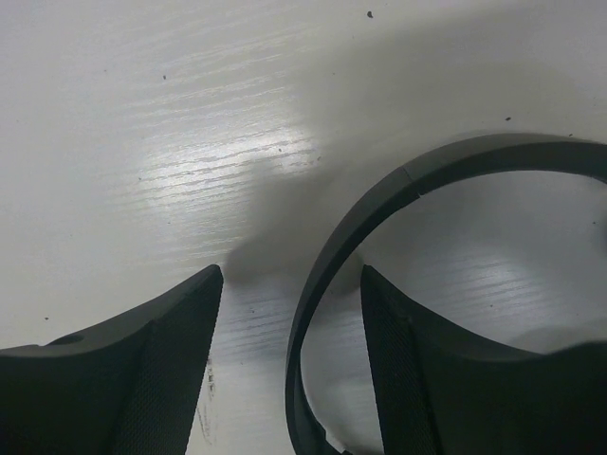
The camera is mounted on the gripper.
What's the camera's distance to point (x=563, y=256)? 14.3 cm.
Report the point-to-point distance between the headband near (x=398, y=185) and point (x=303, y=168). 3.7 cm.
which is nearer, point (x=377, y=393) or point (x=314, y=181) Point (x=377, y=393).
Find the depth of the headband near (x=398, y=185). 12.9 cm.
